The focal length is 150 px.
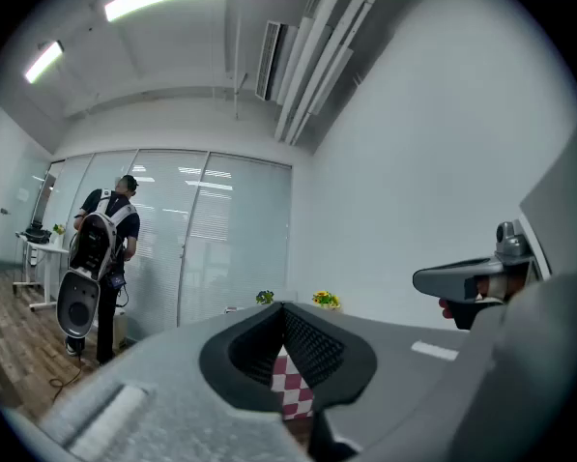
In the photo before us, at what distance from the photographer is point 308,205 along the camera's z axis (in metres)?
1.746

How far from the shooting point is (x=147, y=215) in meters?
1.199

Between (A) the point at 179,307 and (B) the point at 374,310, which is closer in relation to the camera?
(B) the point at 374,310

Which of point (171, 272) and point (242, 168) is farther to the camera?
point (242, 168)

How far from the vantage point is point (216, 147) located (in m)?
1.580

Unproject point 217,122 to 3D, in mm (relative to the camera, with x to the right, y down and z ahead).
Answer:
(-981, -1551, 1665)

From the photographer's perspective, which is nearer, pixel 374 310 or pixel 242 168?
pixel 374 310

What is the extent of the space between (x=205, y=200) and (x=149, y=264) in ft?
2.967

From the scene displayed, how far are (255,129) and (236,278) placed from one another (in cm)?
196.0

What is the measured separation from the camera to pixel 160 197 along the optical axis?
1.281 m

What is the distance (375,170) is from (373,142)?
0.779 ft

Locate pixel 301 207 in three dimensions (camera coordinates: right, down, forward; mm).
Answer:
(149, -281, 1710)

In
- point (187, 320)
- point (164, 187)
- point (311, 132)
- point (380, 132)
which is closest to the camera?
point (380, 132)

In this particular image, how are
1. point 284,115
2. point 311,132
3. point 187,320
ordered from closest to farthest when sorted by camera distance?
point 187,320 → point 284,115 → point 311,132

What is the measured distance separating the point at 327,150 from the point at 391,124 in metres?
0.926

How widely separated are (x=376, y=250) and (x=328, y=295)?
454mm

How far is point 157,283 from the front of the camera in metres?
1.098

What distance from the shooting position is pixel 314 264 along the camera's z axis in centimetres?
142.7

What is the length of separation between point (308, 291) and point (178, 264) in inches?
52.25

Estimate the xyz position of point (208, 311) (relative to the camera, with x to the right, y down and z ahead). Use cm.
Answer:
(-78.3, 79.4, 120.5)

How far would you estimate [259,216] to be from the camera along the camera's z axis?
1.571 metres

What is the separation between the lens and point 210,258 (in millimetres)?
1330

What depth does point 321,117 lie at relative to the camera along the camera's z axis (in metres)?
1.879
